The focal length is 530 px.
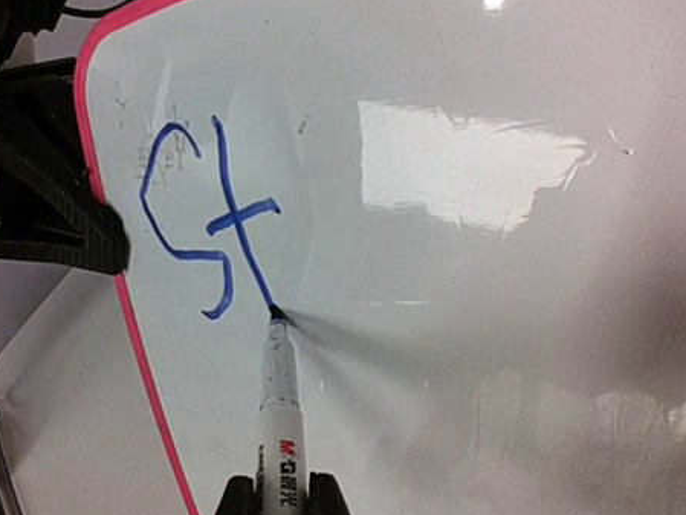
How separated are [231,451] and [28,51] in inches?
7.25

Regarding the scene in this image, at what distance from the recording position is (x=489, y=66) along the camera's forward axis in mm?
93

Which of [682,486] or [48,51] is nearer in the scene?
[682,486]

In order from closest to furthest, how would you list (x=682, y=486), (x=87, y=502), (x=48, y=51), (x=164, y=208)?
(x=682, y=486)
(x=164, y=208)
(x=87, y=502)
(x=48, y=51)

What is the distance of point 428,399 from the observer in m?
0.126

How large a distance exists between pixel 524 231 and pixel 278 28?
69 mm

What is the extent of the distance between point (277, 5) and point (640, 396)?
117mm

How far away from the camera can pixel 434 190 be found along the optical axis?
10.7cm

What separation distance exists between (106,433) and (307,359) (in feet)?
1.091

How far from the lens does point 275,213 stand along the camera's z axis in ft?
0.427

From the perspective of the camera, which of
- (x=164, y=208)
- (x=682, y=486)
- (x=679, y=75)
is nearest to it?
(x=679, y=75)

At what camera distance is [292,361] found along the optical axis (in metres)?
0.127

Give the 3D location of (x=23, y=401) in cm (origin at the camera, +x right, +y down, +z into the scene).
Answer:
(-32.3, 15.3, 45.9)

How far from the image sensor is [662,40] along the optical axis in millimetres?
76

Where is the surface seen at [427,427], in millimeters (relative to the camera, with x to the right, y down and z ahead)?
(22, 43, 129)

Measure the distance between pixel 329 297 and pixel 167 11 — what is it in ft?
0.285

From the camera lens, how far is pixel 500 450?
0.395 ft

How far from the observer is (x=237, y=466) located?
17.6cm

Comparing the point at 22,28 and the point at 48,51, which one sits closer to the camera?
the point at 22,28

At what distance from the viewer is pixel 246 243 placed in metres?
0.139

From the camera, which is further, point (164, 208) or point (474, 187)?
point (164, 208)

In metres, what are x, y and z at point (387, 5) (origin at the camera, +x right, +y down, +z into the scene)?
(0.010, -0.050, 0.097)

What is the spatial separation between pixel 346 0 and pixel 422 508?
132mm
